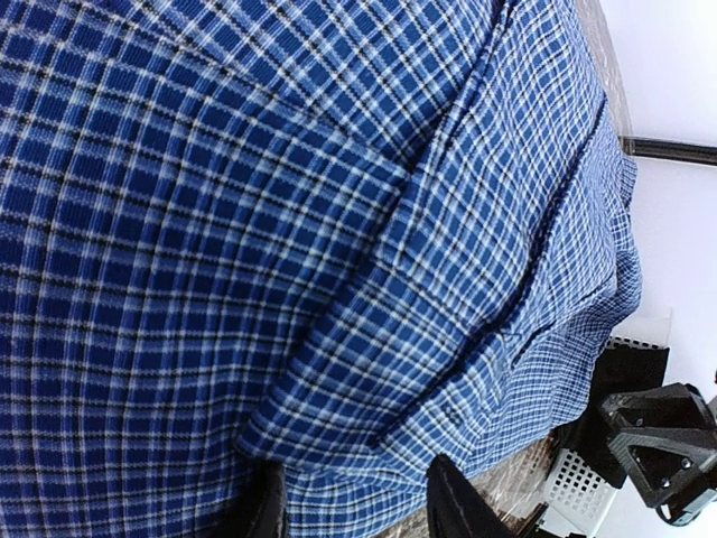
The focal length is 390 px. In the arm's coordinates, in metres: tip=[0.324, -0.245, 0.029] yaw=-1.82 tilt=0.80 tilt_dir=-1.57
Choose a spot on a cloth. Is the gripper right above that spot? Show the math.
Cloth: at (317, 238)
Going straight down, the gripper lands at: (353, 470)
Error right in the image ≈ -0.008 m
Error up in the image ≈ 0.063 m
Image right, in the arm's axes = (cos(yaw), sin(yaw)) = (cos(-1.82), sin(-1.82)) = (-0.247, -0.969)
Image up, in the arm's axes = (-sin(yaw), cos(yaw)) = (0.969, -0.247)
Move = error right · image right + error up · image up = -0.008 · (-0.247, -0.969) + 0.063 · (0.969, -0.247) = (0.063, -0.008) m
New position = tip + move = (0.324, -0.245) + (0.063, -0.008) = (0.387, -0.253) m
Length of the move = √(0.063² + (-0.008)²) = 0.064 m
Lined up (within 0.02 m)? 0.064 ≥ 0.02, so no
